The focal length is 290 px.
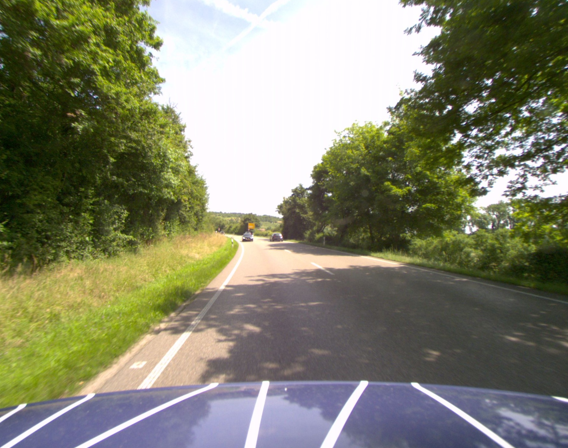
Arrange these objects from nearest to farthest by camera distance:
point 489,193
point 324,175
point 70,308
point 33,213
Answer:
point 70,308, point 33,213, point 489,193, point 324,175

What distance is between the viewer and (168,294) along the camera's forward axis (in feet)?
23.4

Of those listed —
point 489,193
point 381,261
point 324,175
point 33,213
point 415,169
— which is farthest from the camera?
point 324,175

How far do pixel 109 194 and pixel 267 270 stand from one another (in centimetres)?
769

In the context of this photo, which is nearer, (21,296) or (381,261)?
(21,296)

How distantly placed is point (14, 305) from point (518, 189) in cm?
1388

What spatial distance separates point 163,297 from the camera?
22.5ft

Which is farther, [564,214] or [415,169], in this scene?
[415,169]

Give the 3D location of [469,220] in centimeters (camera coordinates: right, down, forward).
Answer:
(1093, -12, 1814)

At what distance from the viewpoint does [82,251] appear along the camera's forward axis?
1000 centimetres

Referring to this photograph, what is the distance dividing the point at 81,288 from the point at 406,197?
60.7ft

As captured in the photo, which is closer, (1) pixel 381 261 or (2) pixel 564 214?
(2) pixel 564 214

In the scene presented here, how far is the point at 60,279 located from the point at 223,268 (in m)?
7.21

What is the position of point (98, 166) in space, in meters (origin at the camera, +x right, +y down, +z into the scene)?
(-7.81, -2.37, 11.78)

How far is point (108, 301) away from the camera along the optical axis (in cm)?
705

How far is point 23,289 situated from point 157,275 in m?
4.48

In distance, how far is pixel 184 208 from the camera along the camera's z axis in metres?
24.9

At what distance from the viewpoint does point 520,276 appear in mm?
11259

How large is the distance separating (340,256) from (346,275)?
8085 mm

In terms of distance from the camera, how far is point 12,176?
755 cm

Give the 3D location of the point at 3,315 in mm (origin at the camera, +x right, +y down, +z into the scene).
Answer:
(-4890, 1597, 4676)

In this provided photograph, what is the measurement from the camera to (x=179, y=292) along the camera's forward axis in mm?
7317

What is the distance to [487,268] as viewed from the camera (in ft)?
123
